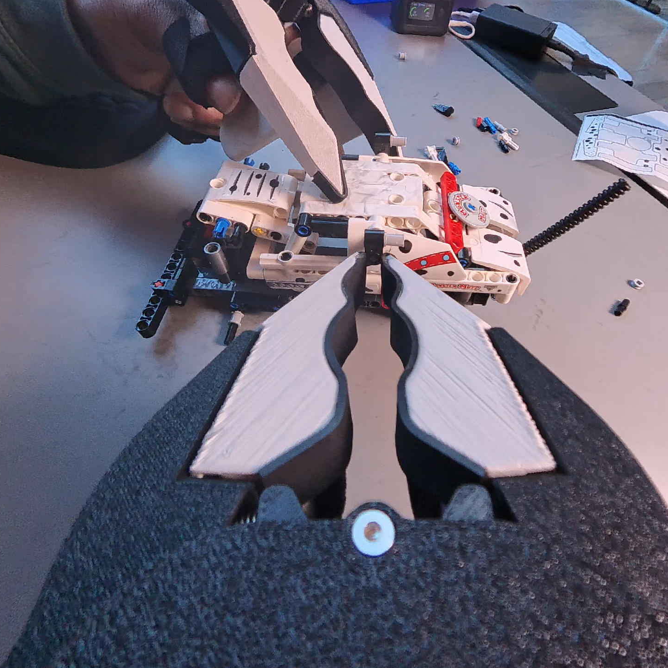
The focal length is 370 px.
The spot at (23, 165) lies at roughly 28.7 cm from the camera.
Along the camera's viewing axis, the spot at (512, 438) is 6.8 cm out.
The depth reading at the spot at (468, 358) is 8.5 cm.
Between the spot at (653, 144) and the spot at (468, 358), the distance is 43.0 cm.
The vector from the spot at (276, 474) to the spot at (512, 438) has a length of 4.3 cm.
